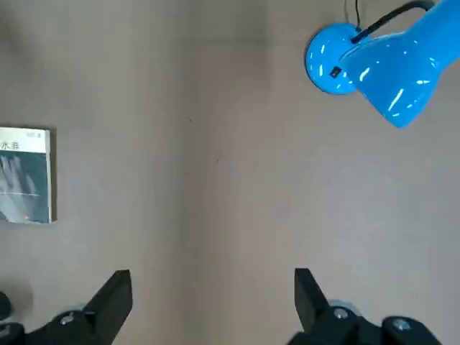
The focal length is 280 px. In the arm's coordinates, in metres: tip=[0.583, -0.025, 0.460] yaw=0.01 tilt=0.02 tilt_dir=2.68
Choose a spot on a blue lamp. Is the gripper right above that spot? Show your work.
Blue lamp: at (395, 68)
Where the gripper would land: (232, 176)
Offset right in the picture ≈ 0.164 m
Offset up in the picture ≈ 0.141 m
Picture right, in the arm's axes = (cos(yaw), sin(yaw)) = (cos(0.01), sin(0.01)) = (1.000, 0.010)
Picture up, in the arm's axes = (-sin(yaw), cos(yaw)) = (-0.010, 1.000)
Move = offset right * picture right + offset up * picture up = 0.164 * (1.000, 0.010) + 0.141 * (-0.010, 1.000) = (0.163, 0.143) m
New position = tip + move = (0.583, -0.025) + (0.163, 0.143) = (0.746, 0.118) m
Distance to move = sqrt(0.163^2 + 0.143^2) = 0.217 m
Lined up (within 0.02 m)? 0.217 >= 0.02, so no
